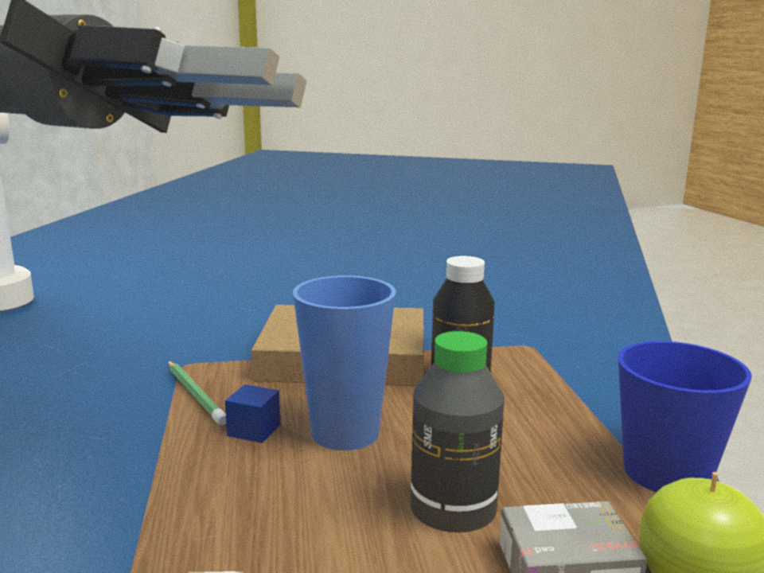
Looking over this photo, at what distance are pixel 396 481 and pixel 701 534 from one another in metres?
0.195

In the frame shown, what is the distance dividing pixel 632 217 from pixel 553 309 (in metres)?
3.826

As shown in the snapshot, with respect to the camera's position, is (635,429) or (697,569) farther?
(635,429)

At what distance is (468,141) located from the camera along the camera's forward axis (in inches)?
161.55

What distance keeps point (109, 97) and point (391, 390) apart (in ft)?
1.061

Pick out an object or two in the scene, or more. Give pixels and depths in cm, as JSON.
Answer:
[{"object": "cup", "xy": [677, 416], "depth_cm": 45.6}, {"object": "box", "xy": [568, 539], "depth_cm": 39.9}]

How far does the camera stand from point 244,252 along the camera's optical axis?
40.32 inches

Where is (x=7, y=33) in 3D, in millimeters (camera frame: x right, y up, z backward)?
(-180, 122, -361)

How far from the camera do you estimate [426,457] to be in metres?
0.438

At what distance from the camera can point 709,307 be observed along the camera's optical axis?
9.581 ft

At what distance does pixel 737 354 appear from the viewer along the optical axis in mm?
2484

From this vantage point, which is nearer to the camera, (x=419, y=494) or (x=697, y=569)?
(x=697, y=569)

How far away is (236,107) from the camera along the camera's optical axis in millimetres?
3609

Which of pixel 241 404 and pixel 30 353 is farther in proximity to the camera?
pixel 30 353

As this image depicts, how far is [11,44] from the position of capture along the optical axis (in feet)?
1.190

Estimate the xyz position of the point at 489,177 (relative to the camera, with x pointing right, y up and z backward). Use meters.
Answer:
(0.231, 0.235, -1.607)

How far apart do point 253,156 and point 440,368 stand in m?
1.514

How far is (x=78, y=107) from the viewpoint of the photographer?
16.14 inches
